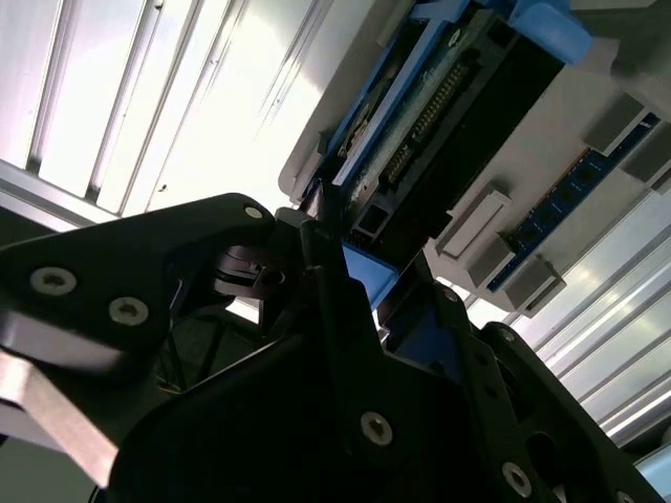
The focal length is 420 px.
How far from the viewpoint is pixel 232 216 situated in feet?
0.331

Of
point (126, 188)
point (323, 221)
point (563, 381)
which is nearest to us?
point (323, 221)

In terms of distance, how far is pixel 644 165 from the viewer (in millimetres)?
248

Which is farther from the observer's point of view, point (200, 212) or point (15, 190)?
point (15, 190)

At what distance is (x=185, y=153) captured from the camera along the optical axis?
0.889ft

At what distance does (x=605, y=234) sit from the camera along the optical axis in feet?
0.950

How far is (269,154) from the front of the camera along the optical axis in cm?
27.0

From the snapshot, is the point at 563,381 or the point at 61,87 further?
the point at 563,381

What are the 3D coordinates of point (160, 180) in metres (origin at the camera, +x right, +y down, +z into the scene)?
(-0.117, -0.047, 0.281)

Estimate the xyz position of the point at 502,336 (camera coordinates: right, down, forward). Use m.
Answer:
(0.047, 0.024, 0.116)

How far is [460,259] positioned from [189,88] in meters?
0.206

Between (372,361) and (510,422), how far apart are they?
0.097 feet

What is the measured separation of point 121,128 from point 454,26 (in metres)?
0.224

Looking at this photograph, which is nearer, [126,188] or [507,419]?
[507,419]

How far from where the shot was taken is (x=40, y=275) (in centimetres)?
6.4

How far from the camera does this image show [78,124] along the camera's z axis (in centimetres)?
26.3

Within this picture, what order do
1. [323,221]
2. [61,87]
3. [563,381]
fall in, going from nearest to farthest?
1. [323,221]
2. [61,87]
3. [563,381]

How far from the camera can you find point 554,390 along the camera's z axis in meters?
0.102

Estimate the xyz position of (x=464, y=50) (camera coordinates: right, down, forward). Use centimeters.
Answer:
(3.4, -5.1, 10.7)

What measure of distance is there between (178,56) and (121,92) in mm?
44

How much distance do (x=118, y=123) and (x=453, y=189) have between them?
23.3cm

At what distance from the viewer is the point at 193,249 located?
8.9cm
